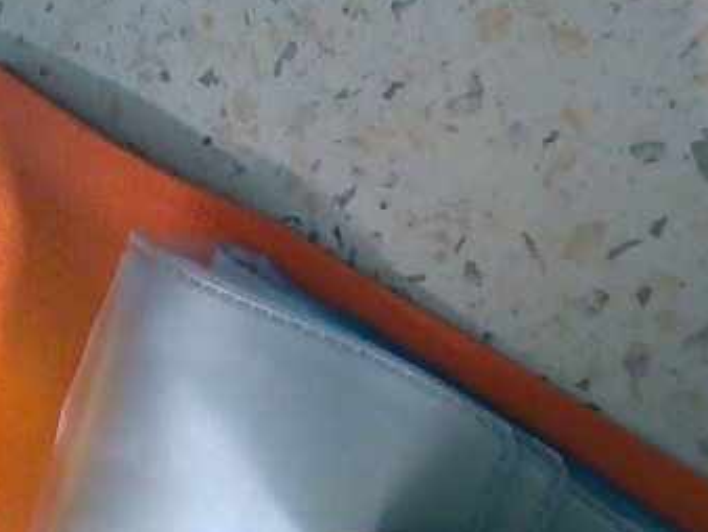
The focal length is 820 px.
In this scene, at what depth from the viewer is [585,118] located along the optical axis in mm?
86

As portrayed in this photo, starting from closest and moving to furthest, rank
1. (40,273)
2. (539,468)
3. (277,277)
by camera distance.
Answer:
1. (539,468)
2. (277,277)
3. (40,273)

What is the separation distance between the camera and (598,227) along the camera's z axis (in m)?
0.085

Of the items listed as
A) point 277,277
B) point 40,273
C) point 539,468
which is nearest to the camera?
point 539,468

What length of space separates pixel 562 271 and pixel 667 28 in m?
0.026

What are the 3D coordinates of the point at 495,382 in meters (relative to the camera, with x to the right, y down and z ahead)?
(0.016, 0.013, 0.091)

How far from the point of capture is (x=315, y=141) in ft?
0.345

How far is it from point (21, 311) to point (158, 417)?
0.139 ft

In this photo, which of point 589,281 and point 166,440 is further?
point 166,440

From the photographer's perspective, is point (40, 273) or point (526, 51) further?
point (40, 273)

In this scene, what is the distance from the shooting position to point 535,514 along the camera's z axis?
0.086 m

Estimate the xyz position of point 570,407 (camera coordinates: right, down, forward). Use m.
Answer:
(0.023, 0.015, 0.087)

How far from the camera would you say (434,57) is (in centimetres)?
9.5

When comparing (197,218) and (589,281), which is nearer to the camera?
(589,281)

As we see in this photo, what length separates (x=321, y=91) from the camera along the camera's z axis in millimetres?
105

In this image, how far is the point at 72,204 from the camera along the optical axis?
128 mm

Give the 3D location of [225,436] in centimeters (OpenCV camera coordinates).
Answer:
(-1.6, 2.1, 10.3)

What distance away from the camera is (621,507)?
0.082 meters

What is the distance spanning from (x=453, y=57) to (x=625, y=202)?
0.085ft

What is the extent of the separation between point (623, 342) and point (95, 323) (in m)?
0.077

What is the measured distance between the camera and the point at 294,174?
10.7 centimetres
